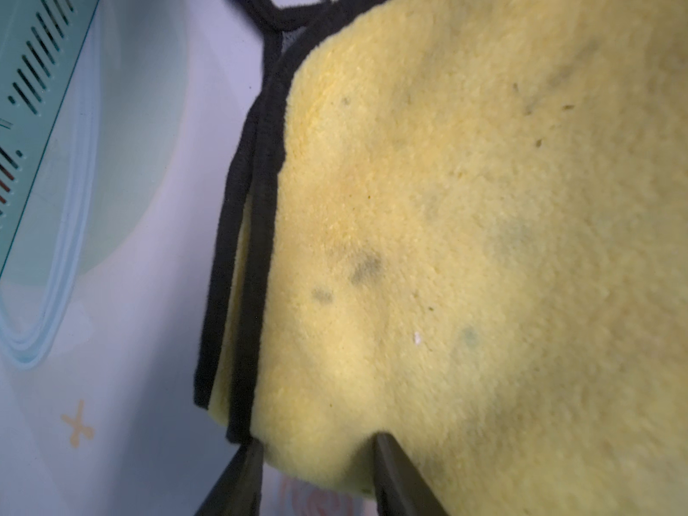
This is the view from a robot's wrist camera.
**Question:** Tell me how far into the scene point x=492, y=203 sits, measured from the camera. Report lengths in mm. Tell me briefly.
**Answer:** From the lens, point x=492, y=203 is about 87 millimetres away.

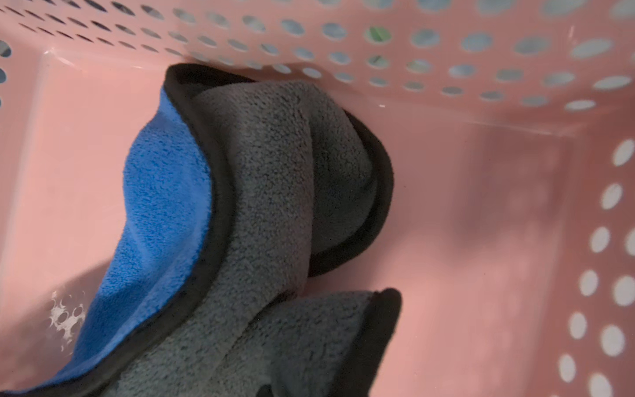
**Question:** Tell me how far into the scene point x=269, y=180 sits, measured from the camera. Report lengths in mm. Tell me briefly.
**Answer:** From the lens, point x=269, y=180 is about 106 millimetres away.

